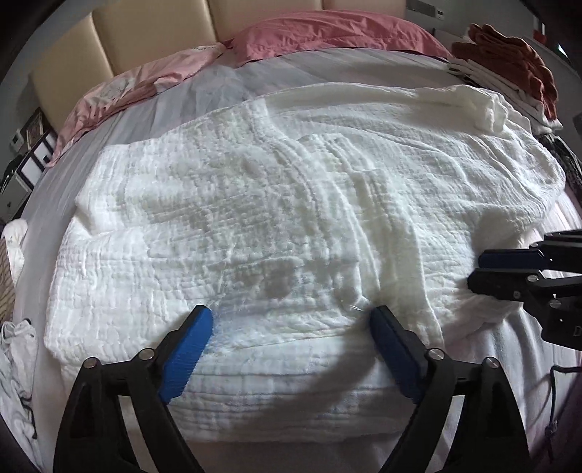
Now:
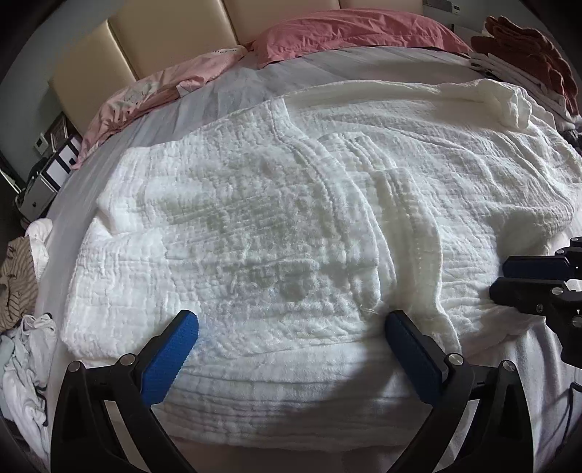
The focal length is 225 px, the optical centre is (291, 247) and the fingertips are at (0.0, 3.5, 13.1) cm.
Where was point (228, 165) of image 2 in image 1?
[209, 163]
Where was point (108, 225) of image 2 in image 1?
[87, 224]
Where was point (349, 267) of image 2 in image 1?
[331, 263]
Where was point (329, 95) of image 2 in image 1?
[308, 97]
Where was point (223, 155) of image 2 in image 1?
[203, 154]
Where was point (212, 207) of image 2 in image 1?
[195, 205]
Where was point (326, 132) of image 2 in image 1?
[305, 133]
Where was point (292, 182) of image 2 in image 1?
[274, 182]
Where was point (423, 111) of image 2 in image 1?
[401, 114]
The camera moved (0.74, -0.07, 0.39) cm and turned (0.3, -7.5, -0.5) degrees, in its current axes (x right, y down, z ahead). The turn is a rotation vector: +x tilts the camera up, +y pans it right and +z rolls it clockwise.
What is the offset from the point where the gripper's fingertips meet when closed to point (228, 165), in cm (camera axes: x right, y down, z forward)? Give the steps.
Match in image 1: (209, 163)
Lens distortion: too large to triangulate
Depth ~ 17.6 cm
Right of the camera ~ -5.3 cm
Down from the camera ~ -7.0 cm
From the fingertips = (right, down, depth) - fingertips = (-5.3, -7.0, 17.6) - (0.0, 3.5, 13.1) = (-5.3, -10.5, 4.5) cm
Is that point where the fingertips would close? no
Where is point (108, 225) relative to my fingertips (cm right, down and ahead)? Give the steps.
Match in image 1: (87, 224)
Lens distortion: too large to triangulate
Depth ~ 15.2 cm
Right of the camera ~ -16.5 cm
Down from the camera ~ -2.0 cm
From the fingertips = (right, down, depth) - fingertips = (-16.5, -2.0, 15.2) - (0.0, 3.5, 13.1) = (-16.5, -5.5, 2.1) cm
Is that point where the fingertips would close? no
